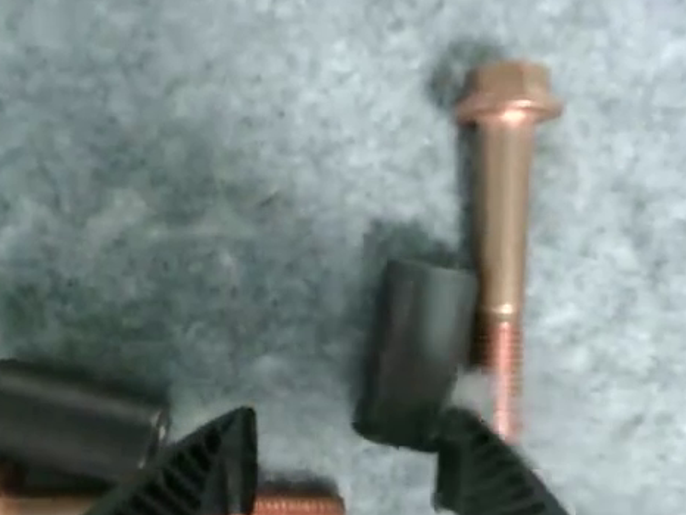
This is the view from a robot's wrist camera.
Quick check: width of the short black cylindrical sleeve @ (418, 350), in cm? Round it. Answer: Close to 2 centimetres.
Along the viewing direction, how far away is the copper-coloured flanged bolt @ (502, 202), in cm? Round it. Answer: Its depth is about 12 centimetres.
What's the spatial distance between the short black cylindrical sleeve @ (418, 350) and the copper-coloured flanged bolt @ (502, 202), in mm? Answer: ~32 millimetres
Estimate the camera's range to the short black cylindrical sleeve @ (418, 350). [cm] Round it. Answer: The short black cylindrical sleeve @ (418, 350) sits about 12 centimetres away.
